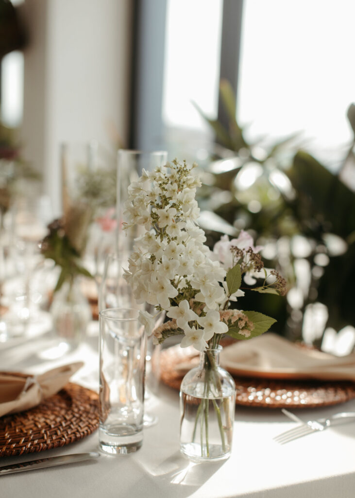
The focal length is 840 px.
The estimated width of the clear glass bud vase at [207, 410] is 0.056 meters.
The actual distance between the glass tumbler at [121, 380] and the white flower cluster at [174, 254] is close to 0.162 meters.
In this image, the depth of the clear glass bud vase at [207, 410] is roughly 0.867 meters.
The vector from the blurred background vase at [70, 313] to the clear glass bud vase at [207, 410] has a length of 0.447 meters.
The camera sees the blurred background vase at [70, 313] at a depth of 1.266 meters.
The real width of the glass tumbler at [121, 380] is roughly 0.046 meters.
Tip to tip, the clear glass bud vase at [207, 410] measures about 0.116 meters.
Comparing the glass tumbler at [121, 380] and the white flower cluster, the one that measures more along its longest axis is the white flower cluster.
